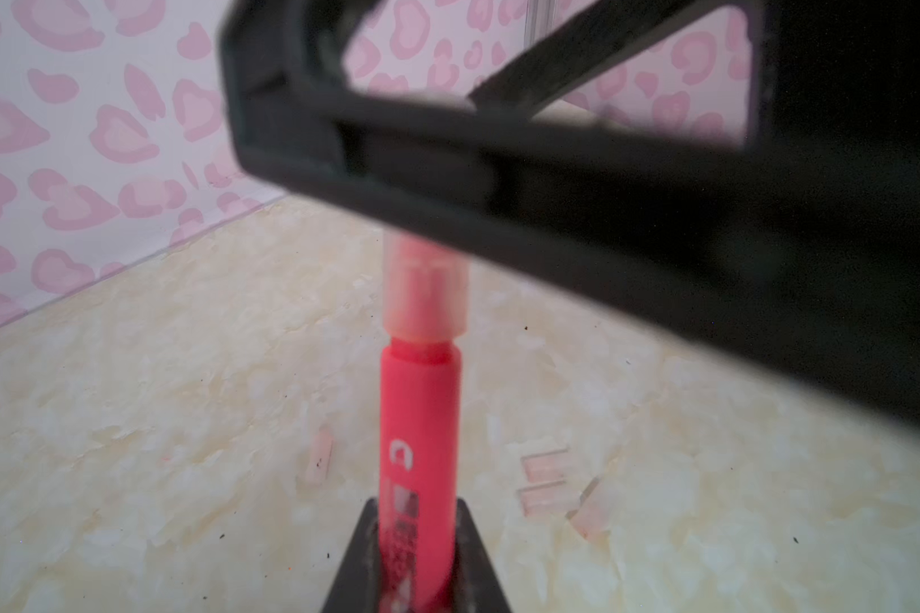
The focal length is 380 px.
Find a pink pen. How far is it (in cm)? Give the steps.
Location: (422, 592)
Endpoints: (381, 437), (457, 438)
Size in pixels = √((457 − 381)² + (438 − 437)²) = 76 px
Physical size ≈ 1.4 cm
Depth = focal length × physical size ÷ size in pixels = 380 × 1.4 ÷ 76 = 7.0 cm
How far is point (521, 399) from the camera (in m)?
0.314
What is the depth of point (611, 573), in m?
0.236
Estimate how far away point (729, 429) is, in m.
0.281
